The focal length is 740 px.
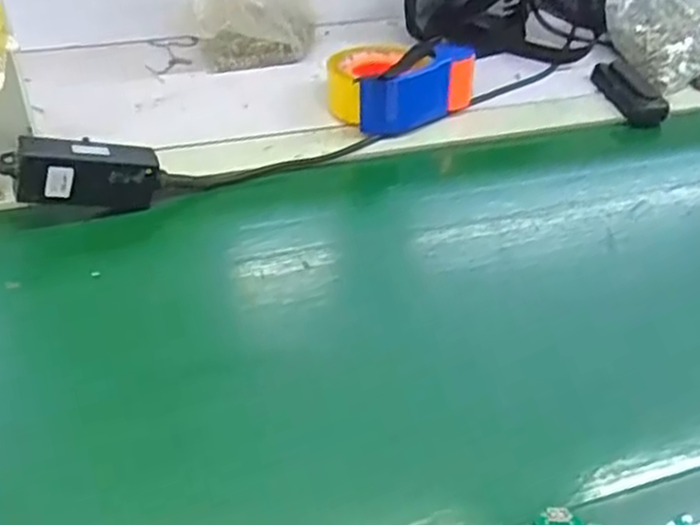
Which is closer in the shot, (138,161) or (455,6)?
(138,161)

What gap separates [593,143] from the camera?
2.954 ft

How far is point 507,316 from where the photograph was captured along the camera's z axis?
750mm

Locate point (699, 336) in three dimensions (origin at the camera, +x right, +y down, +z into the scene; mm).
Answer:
(503, 106, 1069)

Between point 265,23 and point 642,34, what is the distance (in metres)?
0.468

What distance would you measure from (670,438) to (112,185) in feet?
2.526

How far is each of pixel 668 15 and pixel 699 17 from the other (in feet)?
0.131

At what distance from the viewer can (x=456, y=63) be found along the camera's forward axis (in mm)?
771

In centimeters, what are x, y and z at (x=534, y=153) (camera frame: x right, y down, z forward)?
(23.0, -13.6, 92.7)

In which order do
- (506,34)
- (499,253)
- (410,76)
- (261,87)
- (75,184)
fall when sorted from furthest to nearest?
(506,34)
(261,87)
(410,76)
(499,253)
(75,184)

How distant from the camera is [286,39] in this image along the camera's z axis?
34.06 inches

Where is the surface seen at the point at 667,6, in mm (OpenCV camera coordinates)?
(400, -323, 936)

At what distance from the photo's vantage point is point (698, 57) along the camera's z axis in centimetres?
90.6

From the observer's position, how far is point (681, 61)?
2.935 feet

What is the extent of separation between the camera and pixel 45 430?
2.234 ft

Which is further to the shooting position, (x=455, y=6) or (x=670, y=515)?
(x=455, y=6)

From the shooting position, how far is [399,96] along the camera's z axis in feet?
2.518

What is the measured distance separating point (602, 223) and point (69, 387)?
0.537 metres

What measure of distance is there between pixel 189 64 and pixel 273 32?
107 mm

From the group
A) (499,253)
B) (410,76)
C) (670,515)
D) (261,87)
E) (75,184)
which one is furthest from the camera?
(261,87)

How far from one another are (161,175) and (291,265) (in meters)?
0.147

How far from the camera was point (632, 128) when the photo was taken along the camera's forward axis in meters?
0.884

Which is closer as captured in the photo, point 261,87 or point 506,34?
point 261,87
